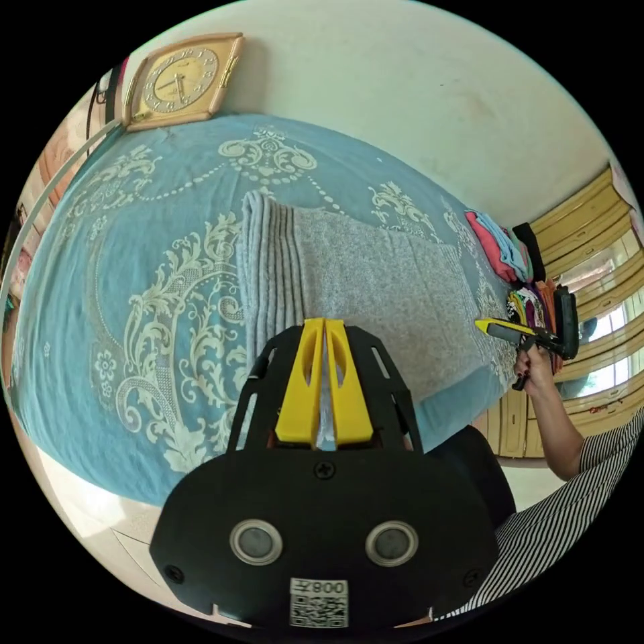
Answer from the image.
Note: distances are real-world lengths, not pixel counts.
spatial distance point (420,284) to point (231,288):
34.3 cm.
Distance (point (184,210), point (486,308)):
87.2 cm.
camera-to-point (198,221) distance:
23.8 cm.
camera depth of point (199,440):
16.8 cm.
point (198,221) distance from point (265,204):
11.9 cm.
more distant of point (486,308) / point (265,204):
Point (486,308).
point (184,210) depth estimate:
23.2 cm.
